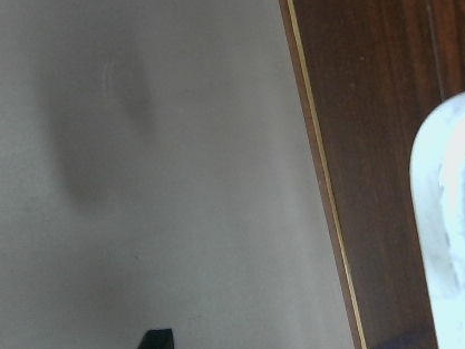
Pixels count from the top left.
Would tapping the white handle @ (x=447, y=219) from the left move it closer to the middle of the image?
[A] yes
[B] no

[B]

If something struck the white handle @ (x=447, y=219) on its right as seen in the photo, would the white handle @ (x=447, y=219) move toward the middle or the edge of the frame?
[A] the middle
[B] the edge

[A]

